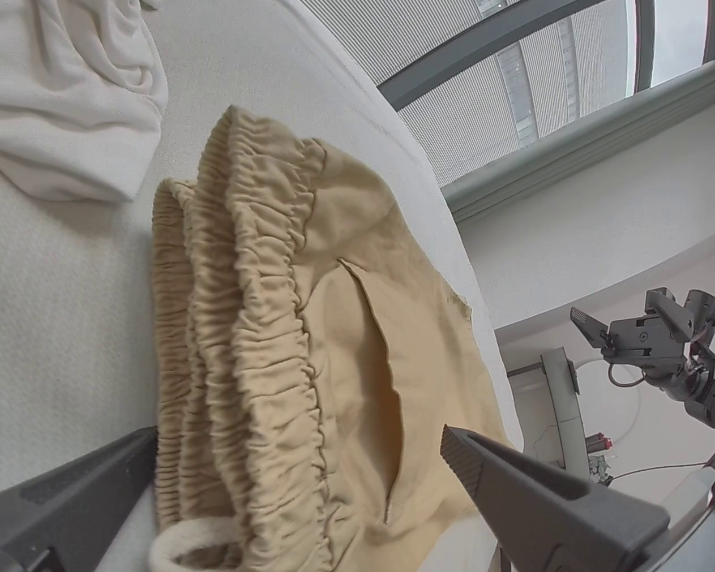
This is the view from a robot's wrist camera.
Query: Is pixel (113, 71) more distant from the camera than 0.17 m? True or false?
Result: false
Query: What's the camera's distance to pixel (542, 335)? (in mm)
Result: 2196 mm
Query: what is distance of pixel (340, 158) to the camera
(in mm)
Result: 96 mm
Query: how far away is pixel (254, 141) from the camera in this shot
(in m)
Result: 0.069 m
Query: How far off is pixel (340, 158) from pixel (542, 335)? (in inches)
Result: 102.7 in
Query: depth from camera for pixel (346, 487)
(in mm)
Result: 75 mm
